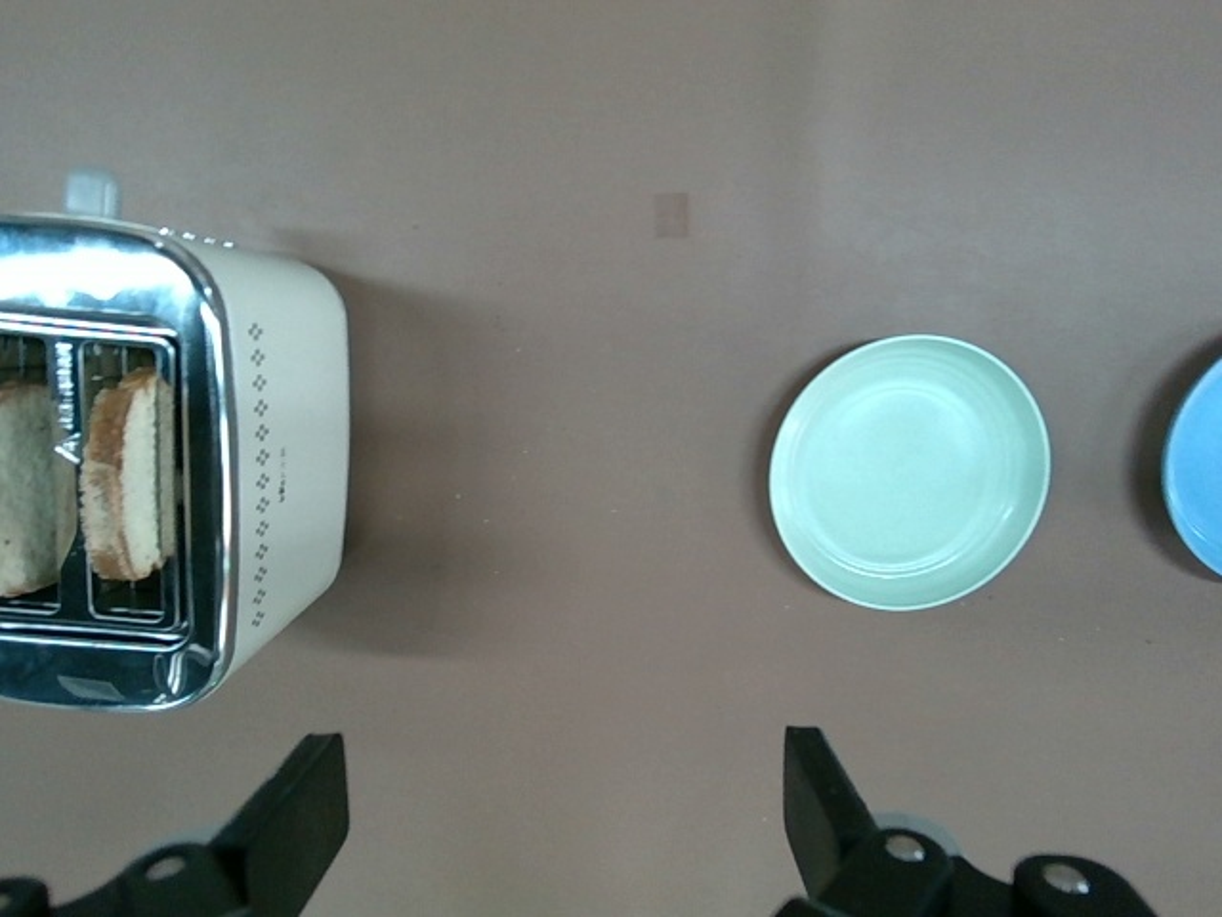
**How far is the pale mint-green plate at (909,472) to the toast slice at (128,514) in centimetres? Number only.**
48.0

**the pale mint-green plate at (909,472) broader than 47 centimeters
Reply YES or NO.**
NO

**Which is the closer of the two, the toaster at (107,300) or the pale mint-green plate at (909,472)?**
toaster

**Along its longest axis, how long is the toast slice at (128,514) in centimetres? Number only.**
9.5

